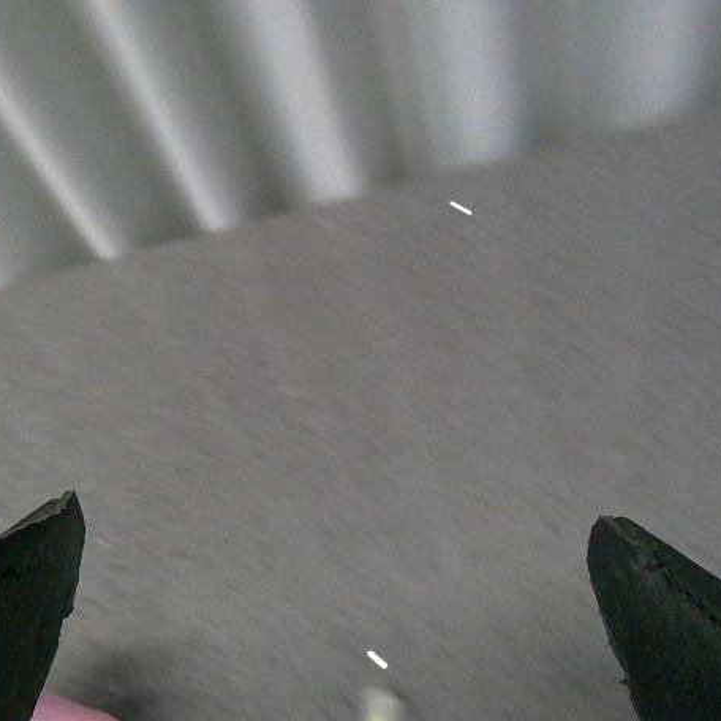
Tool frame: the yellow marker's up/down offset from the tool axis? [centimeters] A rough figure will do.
down: 19

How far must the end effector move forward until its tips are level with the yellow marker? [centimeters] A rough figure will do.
9

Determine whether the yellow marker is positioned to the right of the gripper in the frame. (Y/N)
Y

